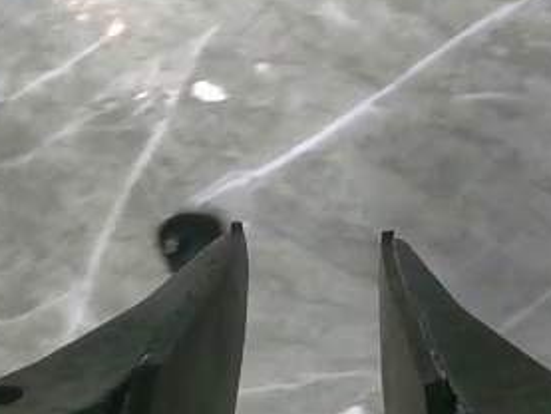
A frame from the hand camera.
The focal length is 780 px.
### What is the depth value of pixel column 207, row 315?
116 millimeters

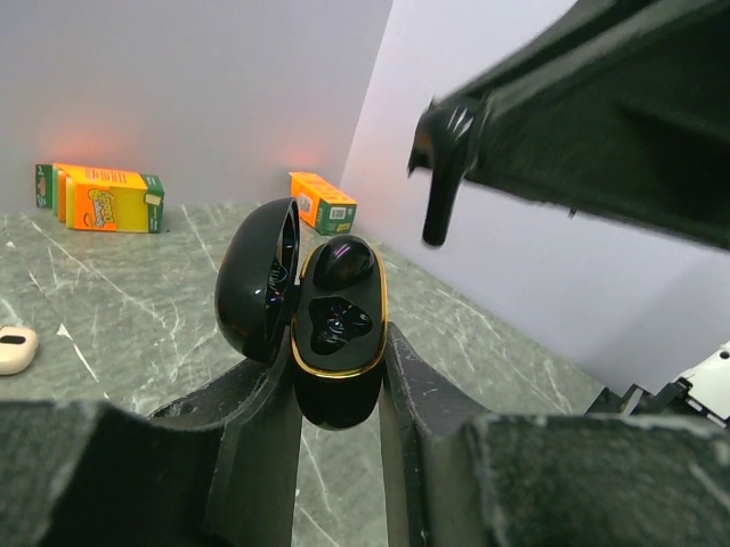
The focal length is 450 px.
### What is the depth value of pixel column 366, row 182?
999 millimeters

